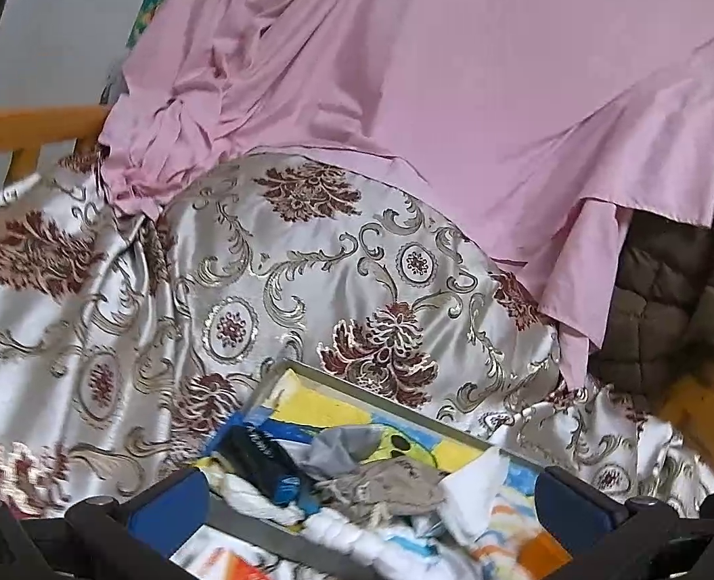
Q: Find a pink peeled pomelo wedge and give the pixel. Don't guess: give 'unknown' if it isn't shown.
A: unknown
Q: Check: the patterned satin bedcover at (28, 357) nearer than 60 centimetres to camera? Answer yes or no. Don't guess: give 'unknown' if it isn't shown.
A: yes
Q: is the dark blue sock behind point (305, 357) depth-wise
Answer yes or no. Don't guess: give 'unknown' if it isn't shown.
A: no
